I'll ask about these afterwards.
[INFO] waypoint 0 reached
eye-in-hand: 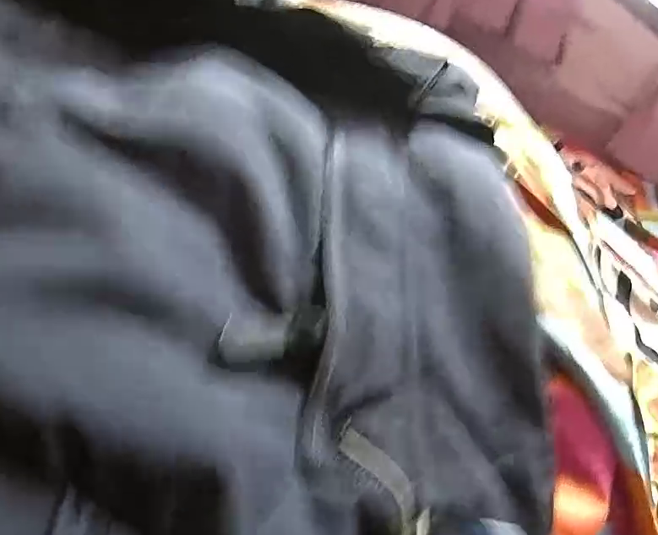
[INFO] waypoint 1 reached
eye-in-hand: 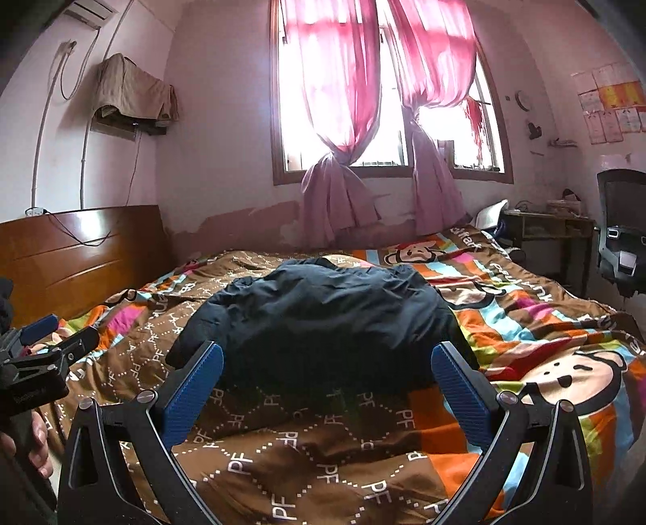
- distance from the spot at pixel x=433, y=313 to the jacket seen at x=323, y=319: 7 inches.
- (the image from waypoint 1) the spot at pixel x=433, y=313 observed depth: 15 inches.
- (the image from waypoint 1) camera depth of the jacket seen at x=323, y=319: 15 inches.
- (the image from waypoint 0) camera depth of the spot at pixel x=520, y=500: 6 inches.
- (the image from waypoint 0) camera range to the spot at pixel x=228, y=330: 6 inches.
